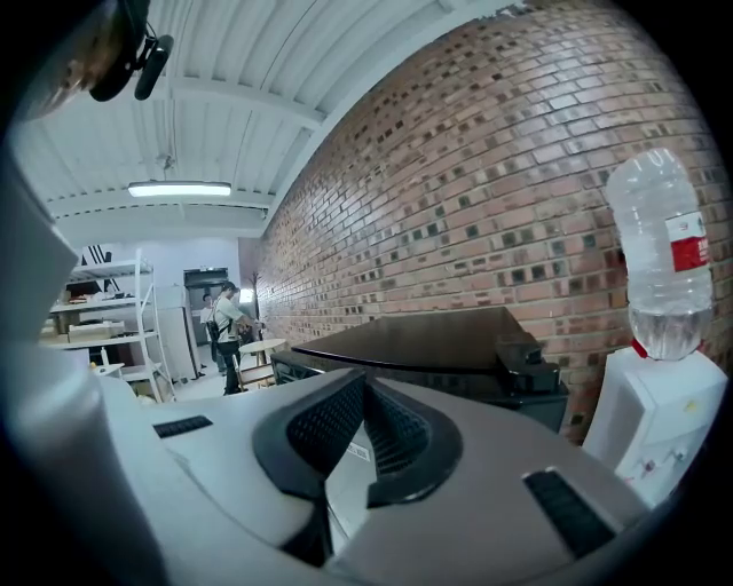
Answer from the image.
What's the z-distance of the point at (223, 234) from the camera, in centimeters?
I'd say 251.0 cm.

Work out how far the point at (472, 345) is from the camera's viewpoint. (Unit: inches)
Estimated at 6.7 in.

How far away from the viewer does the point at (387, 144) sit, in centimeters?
About 77.4 cm from the camera.

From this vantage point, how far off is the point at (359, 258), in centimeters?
Close to 101.1 cm.

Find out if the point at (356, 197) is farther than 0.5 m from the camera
yes

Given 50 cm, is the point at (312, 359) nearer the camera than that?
yes

